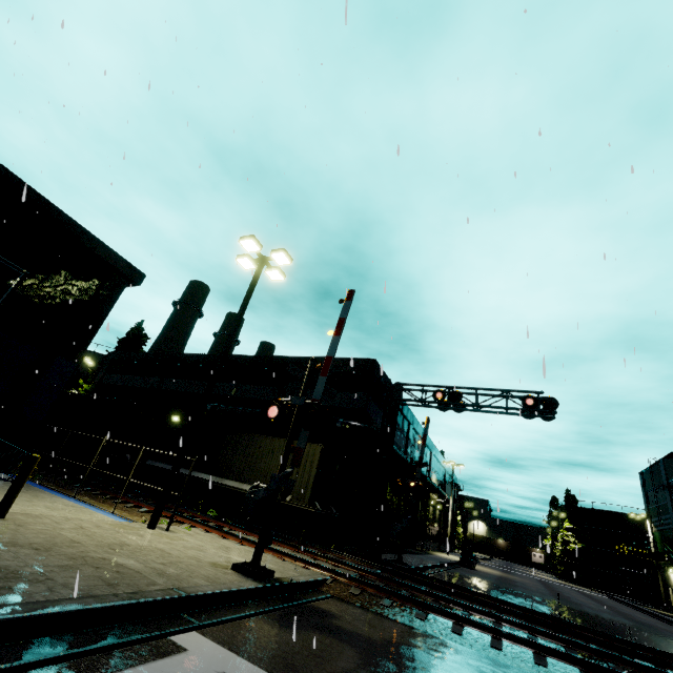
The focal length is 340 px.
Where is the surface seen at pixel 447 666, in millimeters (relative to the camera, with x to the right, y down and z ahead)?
(1883, 5595, 5711)

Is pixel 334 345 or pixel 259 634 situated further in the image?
pixel 334 345

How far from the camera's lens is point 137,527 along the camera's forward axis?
9.09 meters

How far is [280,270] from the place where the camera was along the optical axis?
46.3 ft

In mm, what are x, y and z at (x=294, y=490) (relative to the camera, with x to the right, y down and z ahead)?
(-1888, 7003, 15297)

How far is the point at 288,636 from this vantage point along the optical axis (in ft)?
17.2

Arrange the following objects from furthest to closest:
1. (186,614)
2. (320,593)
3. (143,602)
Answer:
(320,593), (186,614), (143,602)

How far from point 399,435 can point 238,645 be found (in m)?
24.8

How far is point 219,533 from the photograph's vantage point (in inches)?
436

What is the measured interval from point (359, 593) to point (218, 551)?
372cm

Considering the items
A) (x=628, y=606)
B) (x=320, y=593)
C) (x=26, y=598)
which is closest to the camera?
(x=26, y=598)

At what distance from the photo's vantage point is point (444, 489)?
4628 centimetres

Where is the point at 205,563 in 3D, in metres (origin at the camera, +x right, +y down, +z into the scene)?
(-2.80, 4.84, 7.19)

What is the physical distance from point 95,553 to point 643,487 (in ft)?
197

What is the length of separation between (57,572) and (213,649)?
243 cm

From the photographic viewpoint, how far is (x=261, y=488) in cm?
783

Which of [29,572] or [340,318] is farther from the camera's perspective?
[340,318]

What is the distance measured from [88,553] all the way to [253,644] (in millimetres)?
3361

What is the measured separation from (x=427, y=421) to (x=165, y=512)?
13.8m

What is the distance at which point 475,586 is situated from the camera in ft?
59.6

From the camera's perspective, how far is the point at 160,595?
4.68 metres

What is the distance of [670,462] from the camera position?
36.6m

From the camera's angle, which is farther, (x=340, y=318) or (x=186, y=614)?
(x=340, y=318)
